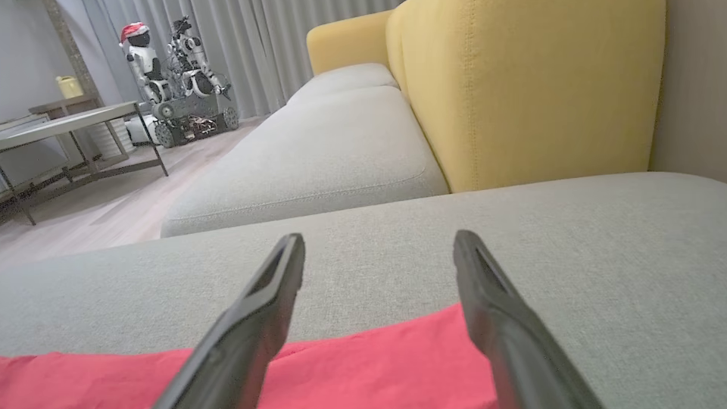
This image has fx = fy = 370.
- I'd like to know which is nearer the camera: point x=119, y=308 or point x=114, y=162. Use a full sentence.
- Comparing how far point x=119, y=308 and point x=114, y=162 are from the camera, the nearer is point x=119, y=308.
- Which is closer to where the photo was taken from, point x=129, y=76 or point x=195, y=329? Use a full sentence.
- For point x=129, y=76 versus point x=195, y=329, closer to the camera is point x=195, y=329.
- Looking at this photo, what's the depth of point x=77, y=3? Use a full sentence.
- The distance from the camera to point x=77, y=3 is 3.5 metres.
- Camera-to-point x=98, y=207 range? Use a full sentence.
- The range from the camera to point x=98, y=207 is 2.1 metres.
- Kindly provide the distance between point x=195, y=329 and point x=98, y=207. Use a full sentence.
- distance from point x=195, y=329 to point x=98, y=207 is roughly 2.2 metres
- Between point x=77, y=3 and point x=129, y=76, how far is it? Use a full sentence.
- The vector from point x=129, y=76 to point x=77, y=3 has a length of 0.7 metres.
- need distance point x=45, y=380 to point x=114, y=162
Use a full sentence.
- Point x=45, y=380 and point x=114, y=162 are 3.3 metres apart.
